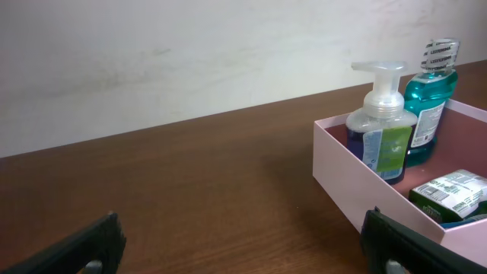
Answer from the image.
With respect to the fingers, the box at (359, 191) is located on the right.
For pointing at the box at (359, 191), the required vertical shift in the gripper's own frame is down.
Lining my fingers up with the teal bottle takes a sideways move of 22.8 cm right.
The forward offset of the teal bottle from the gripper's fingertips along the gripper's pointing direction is 22.6 cm.
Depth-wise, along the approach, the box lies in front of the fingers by 14.1 cm.
